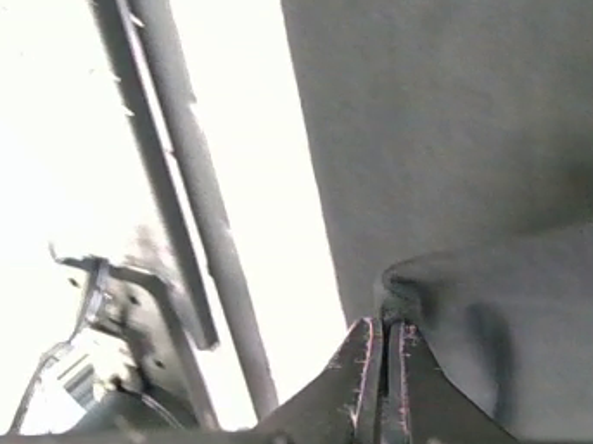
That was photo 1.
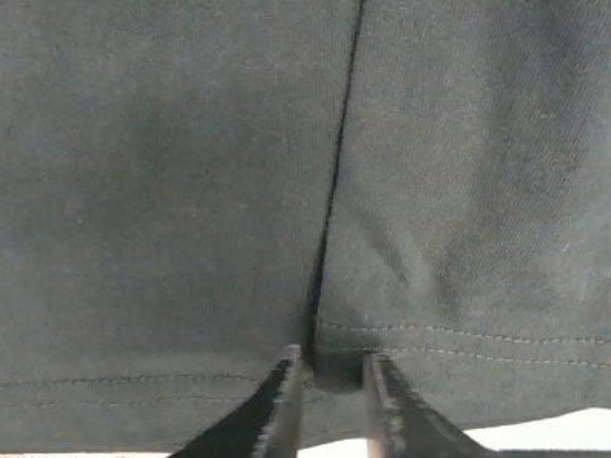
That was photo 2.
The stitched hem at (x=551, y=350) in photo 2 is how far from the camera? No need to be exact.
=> That's 15 cm.
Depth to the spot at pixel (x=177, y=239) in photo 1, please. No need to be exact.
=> 30 cm, roughly.
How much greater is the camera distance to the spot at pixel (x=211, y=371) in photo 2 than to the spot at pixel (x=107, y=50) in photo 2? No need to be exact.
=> I'd say 4 cm.
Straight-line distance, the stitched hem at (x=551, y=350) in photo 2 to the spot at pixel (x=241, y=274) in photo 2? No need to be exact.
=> Around 8 cm.
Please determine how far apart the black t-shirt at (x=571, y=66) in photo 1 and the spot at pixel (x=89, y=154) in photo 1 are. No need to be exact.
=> About 21 cm apart.
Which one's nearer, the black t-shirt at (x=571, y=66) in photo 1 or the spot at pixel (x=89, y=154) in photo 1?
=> Looks like the black t-shirt at (x=571, y=66) in photo 1.
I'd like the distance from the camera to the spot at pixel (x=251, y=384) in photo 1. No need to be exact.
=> The depth is 34 cm.
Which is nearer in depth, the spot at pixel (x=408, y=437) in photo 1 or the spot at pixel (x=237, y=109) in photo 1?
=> The spot at pixel (x=408, y=437) in photo 1 is nearer the lens.
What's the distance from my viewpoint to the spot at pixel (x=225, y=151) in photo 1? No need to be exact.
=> That's 25 cm.
